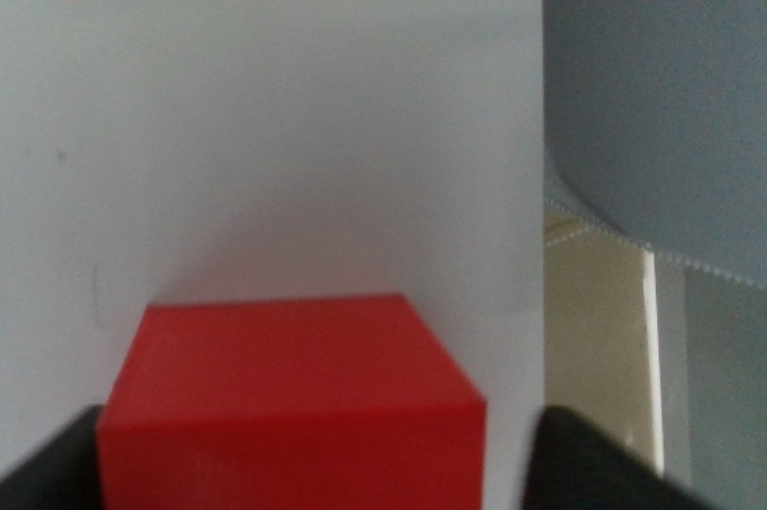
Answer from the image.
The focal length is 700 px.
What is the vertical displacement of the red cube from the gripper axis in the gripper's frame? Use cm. up by 1.9cm
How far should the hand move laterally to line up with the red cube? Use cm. left by 0.6cm
